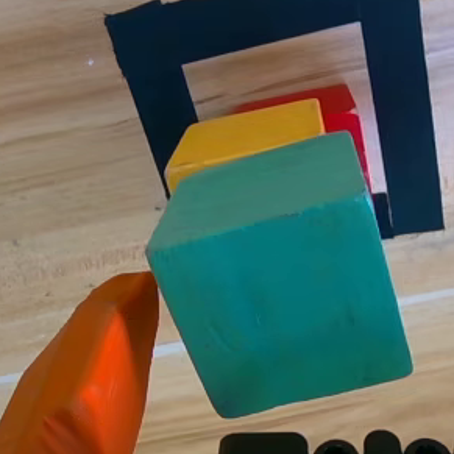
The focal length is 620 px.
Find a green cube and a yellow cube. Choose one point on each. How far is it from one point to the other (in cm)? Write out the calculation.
Green cube: at (264, 250), depth ≈ 10.7 cm
Yellow cube: at (212, 142), depth ≈ 15.7 cm
Difference in the image plane ≈ 3.2 cm
Depth difference = 15.7 - 10.7 = 5.0 cm
Straight-line distance = √(difference in the image plane² + depth difference²) = √(3.2² + 5.0²) = 5.9 cm
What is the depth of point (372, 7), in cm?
20.2
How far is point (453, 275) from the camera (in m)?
0.25
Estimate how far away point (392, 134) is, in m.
0.22
